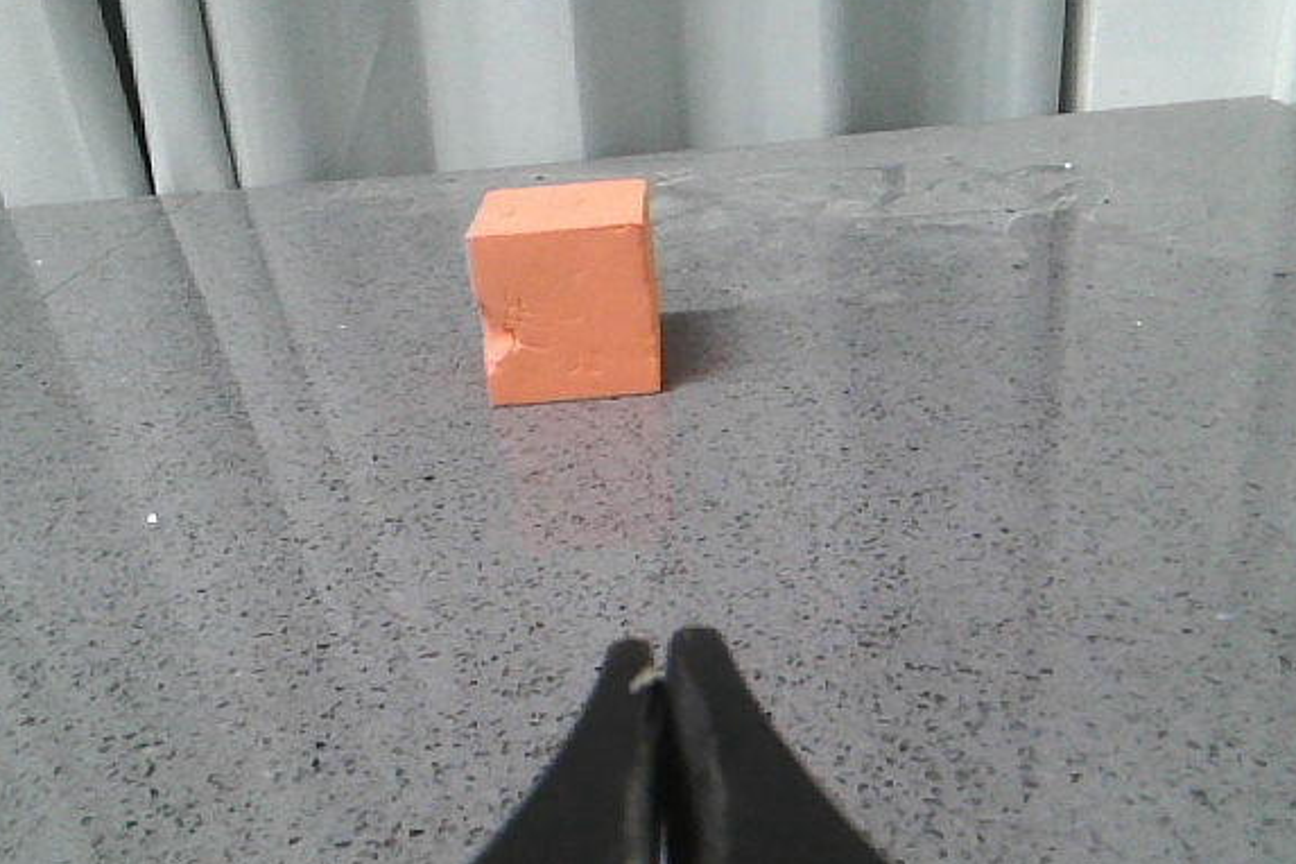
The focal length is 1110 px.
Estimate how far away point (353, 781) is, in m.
0.230
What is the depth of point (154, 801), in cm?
23.0
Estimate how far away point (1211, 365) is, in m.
0.367
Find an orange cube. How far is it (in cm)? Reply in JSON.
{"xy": [564, 272], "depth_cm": 36.7}
